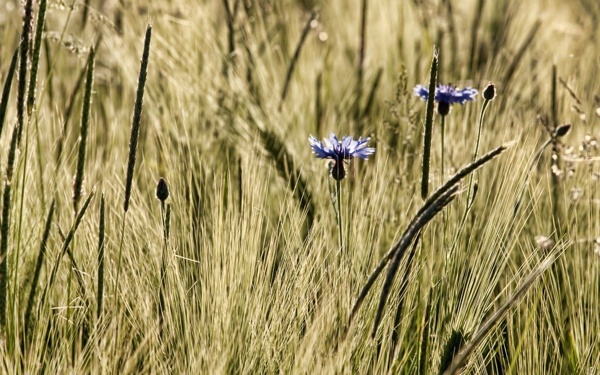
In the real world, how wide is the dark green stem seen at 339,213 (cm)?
Around 0.2 centimetres.
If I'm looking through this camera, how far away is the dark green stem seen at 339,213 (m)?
Around 0.537 metres.
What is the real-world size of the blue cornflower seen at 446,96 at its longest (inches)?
Around 1.5 inches.
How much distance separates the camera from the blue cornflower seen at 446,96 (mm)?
Around 621 millimetres.
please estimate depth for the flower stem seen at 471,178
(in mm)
Around 552 millimetres.
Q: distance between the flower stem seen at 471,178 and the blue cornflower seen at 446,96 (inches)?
Around 3.5 inches.
